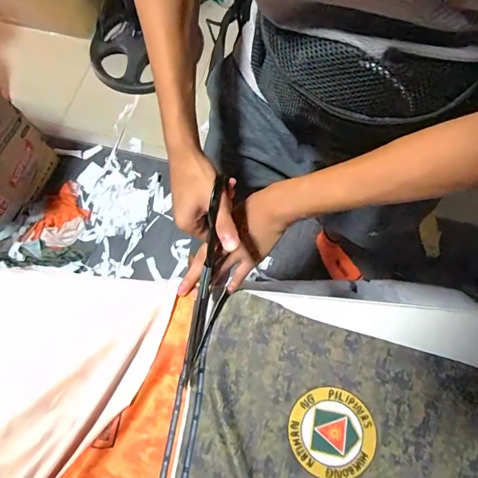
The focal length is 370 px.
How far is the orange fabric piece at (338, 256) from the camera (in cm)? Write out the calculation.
Edge pixels: (318, 234), (355, 281)
Physical span ≈ 20.0 cm
Span in pixels = √((355 − 318)² + (281 − 234)²) = 60 px
Distance = focal length × physical span ÷ span in pixels = 370 × 20.0 ÷ 60 = 123.3 cm
